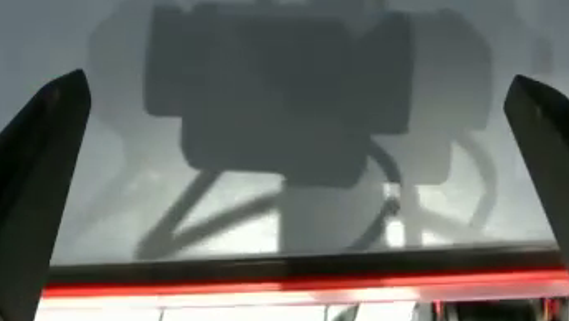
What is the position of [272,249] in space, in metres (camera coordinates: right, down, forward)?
(-0.005, 0.030, 0.192)

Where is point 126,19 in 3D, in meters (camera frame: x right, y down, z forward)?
(-0.055, -0.049, 0.183)

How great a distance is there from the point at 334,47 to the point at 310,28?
0.01 meters

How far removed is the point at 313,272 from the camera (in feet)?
0.63

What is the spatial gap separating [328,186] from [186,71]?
2.45 inches

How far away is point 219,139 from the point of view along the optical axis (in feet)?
0.61

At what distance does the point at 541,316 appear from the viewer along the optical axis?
0.20 meters

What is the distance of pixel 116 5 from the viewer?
18.2 centimetres

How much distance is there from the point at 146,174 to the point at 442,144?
101 millimetres

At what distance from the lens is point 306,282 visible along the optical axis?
191 millimetres

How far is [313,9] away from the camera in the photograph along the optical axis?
18.0 centimetres

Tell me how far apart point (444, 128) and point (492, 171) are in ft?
0.07

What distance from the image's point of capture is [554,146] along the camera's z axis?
4.40 inches

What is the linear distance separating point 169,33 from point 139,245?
75 mm

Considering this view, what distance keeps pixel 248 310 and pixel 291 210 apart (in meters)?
0.04

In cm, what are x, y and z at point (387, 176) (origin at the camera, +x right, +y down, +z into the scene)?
(3.4, 0.5, 18.7)

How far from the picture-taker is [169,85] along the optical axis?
185 mm

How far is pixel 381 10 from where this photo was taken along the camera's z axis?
0.18 metres
